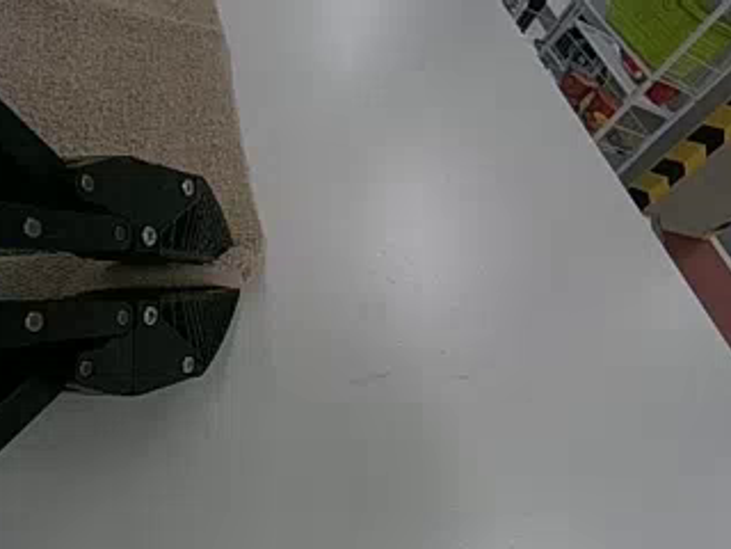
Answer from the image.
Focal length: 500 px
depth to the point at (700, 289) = 222.8cm
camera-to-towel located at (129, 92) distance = 23.4cm
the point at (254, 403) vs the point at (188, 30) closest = the point at (254, 403)
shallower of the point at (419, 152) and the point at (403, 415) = the point at (403, 415)
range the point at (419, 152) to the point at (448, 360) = 15.5cm
